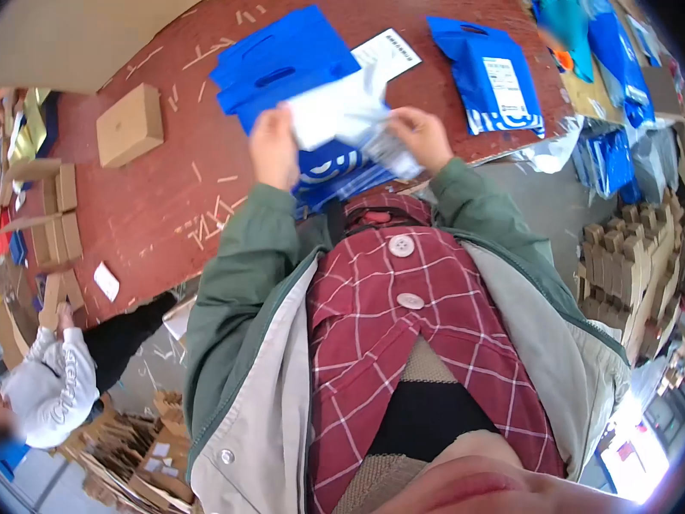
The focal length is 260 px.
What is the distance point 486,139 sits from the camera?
1.555ft

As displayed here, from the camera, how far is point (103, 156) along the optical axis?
42.8 cm

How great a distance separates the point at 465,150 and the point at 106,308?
1.183 meters

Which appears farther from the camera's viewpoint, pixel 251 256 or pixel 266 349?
pixel 251 256

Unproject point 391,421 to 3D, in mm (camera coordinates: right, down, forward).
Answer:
(35, 109, 148)

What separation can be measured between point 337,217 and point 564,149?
1.272 m

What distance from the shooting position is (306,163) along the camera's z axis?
1.383 ft

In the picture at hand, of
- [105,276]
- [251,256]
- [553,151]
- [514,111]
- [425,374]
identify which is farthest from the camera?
[553,151]

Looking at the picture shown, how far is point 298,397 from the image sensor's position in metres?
0.160

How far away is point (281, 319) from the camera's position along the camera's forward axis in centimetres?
19.8

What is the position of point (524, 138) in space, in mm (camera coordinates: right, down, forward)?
(436, -275, 465)

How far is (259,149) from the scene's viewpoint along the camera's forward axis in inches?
12.25

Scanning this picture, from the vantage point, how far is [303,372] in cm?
17.8

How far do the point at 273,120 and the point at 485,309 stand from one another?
12.84 inches

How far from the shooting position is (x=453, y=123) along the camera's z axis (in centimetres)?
46.9

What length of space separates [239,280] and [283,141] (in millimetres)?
188

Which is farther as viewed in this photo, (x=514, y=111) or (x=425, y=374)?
(x=514, y=111)

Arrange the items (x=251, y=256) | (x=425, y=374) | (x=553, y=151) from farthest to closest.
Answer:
1. (x=553, y=151)
2. (x=251, y=256)
3. (x=425, y=374)

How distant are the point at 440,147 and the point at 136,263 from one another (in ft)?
2.568

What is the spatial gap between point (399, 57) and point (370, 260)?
0.464 metres

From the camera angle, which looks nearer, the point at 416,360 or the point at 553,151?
the point at 416,360

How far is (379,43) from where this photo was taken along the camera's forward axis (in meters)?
0.412

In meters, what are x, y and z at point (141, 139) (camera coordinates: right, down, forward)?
(-0.440, -0.262, 0.412)
